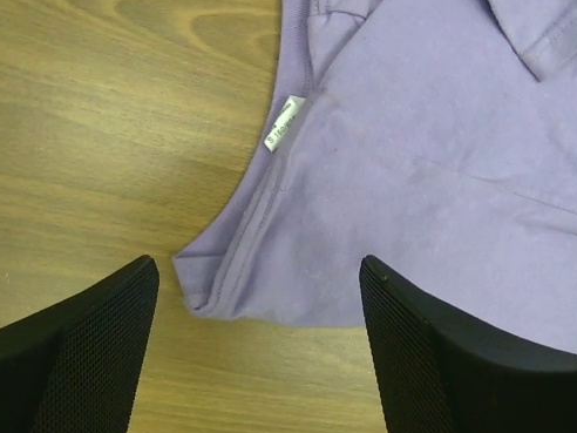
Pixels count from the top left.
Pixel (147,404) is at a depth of 23.4 cm.
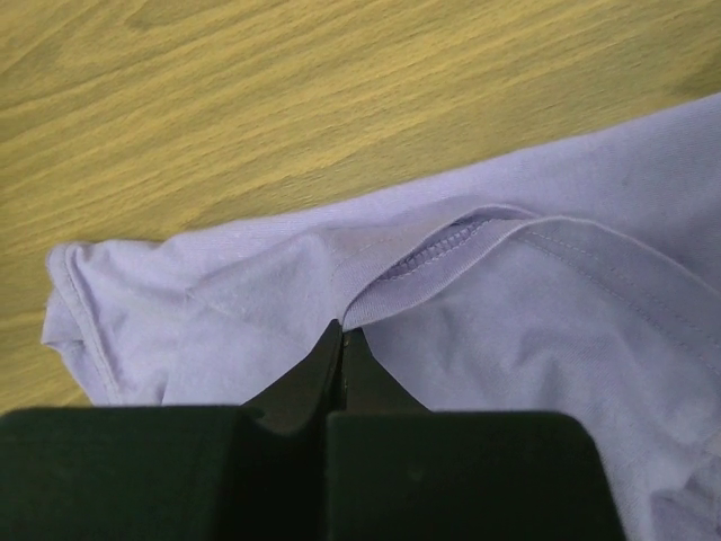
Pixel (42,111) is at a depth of 21.1 cm.
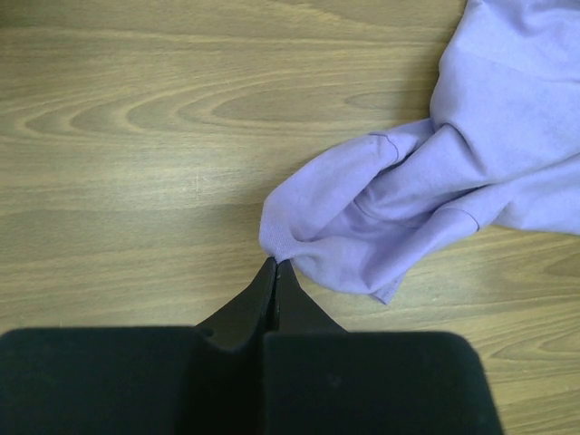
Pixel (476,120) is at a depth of 24.1 cm.
